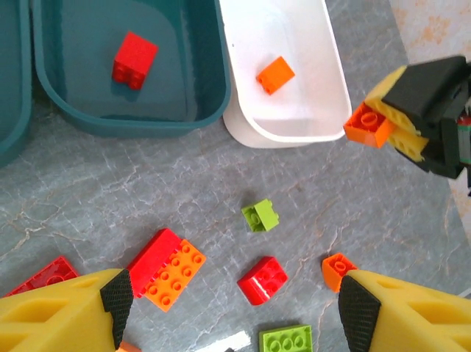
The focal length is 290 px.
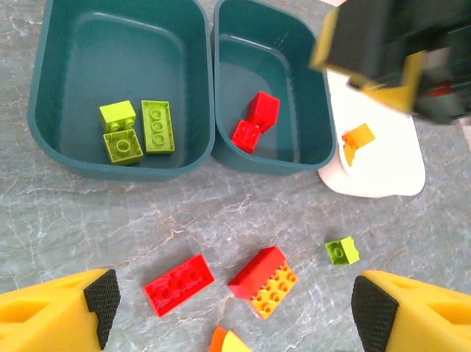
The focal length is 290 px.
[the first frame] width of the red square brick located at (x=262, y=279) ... 4 centimeters
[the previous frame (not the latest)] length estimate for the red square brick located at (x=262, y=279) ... 5 centimeters
